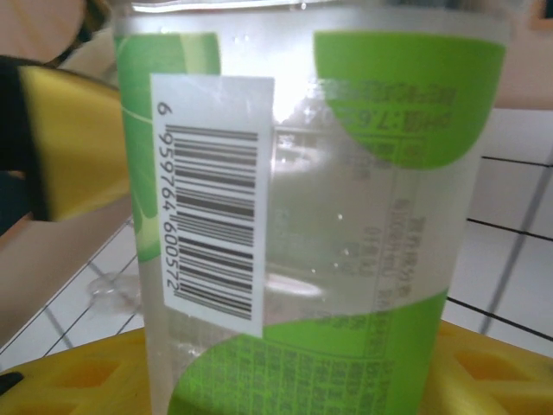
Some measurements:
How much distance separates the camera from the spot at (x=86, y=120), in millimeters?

The depth is 117 mm.

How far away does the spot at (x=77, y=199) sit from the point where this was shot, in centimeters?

Estimated at 12.7 cm.

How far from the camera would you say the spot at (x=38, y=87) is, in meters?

0.119 m or so.

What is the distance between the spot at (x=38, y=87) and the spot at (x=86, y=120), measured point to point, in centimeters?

Close to 2.3 cm.

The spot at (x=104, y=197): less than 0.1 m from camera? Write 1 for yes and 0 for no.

0

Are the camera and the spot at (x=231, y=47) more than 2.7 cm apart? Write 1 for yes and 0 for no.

1

